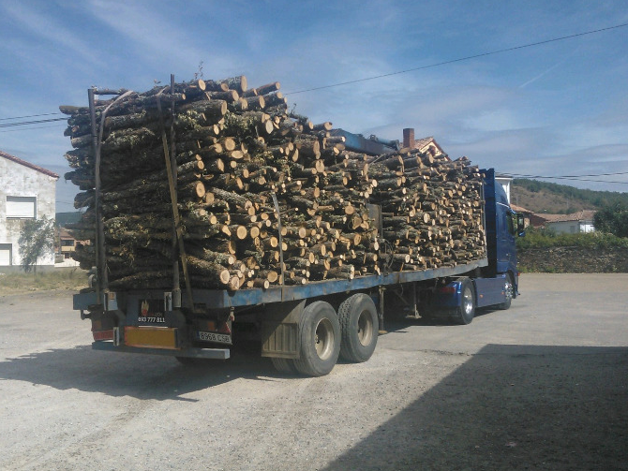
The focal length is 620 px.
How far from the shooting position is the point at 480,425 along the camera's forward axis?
5936 millimetres

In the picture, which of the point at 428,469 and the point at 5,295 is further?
the point at 5,295

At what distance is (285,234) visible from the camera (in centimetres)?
814

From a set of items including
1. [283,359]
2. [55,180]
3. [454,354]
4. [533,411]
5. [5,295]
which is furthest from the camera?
[55,180]

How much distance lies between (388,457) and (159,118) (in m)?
4.65

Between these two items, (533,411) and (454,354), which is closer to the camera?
(533,411)

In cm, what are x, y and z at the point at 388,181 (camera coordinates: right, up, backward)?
(141, 103, -1170)

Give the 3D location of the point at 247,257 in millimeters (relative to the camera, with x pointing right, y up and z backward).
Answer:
(-810, -263, -7544)

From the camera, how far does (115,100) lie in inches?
314

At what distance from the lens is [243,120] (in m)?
7.45

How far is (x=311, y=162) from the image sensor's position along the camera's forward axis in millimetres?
9099

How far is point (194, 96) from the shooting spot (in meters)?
7.32

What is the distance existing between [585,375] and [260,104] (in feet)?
17.8

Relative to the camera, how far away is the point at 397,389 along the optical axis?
7.54 m

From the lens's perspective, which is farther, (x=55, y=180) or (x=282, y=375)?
(x=55, y=180)

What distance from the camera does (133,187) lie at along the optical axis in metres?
7.69

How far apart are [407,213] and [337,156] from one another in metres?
2.51

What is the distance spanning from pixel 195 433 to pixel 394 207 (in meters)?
6.87

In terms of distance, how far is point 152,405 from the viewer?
7.07 meters

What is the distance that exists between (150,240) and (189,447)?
278 centimetres

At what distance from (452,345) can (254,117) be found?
5.69 metres

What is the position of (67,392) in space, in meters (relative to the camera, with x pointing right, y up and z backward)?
(-3.12, -1.99, -7.76)

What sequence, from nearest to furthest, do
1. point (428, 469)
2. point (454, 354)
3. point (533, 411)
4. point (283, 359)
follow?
point (428, 469)
point (533, 411)
point (283, 359)
point (454, 354)
